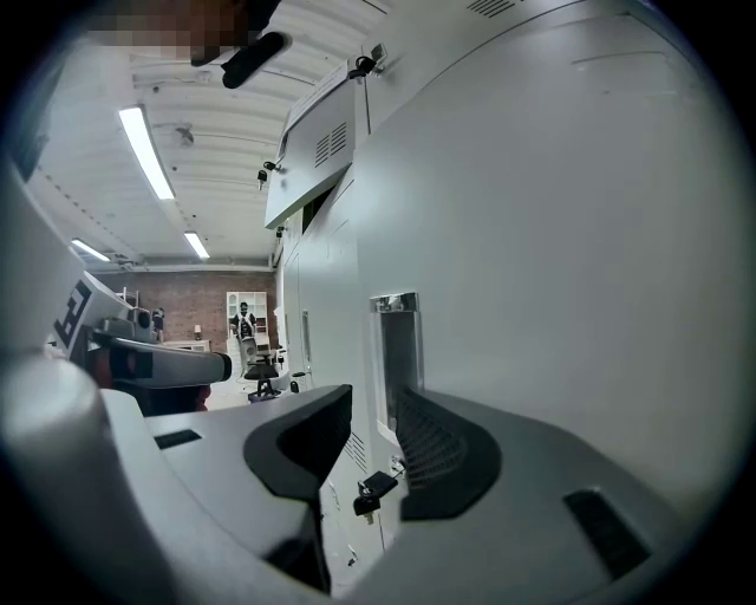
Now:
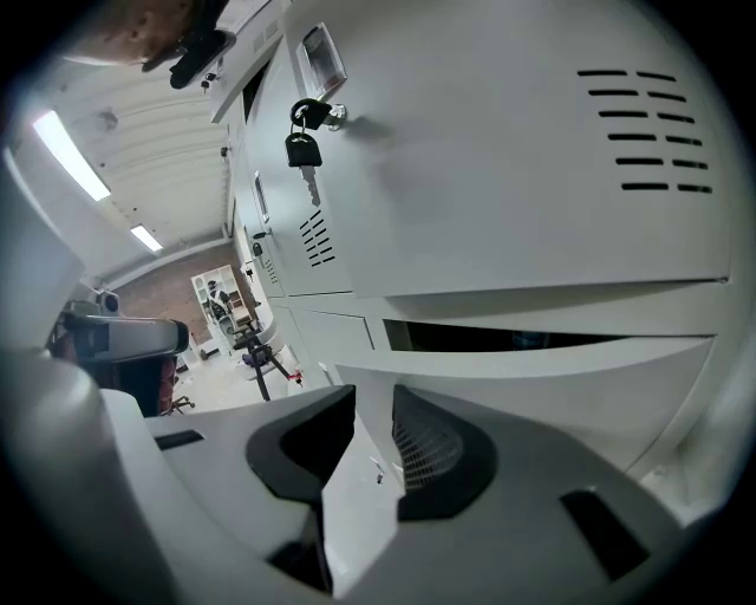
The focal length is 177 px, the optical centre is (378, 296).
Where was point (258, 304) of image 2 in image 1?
[279, 346]
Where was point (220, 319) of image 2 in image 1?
[243, 338]
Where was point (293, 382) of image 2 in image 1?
hidden
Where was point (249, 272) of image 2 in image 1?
[282, 360]
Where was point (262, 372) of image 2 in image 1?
hidden
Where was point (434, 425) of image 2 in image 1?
on the gripper
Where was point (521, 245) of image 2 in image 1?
out of view
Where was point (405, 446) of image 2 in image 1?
on the gripper
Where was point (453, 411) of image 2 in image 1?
on the gripper
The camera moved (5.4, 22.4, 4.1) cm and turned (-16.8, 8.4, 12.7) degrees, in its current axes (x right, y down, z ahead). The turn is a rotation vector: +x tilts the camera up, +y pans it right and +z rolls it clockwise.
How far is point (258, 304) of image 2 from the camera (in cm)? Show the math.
In image 1: (279, 346)
Lens distortion: too large to triangulate
Depth ~ 173.7 cm
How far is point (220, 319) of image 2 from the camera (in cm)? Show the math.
In image 1: (243, 338)
Lens distortion: too large to triangulate
Depth ~ 309.9 cm
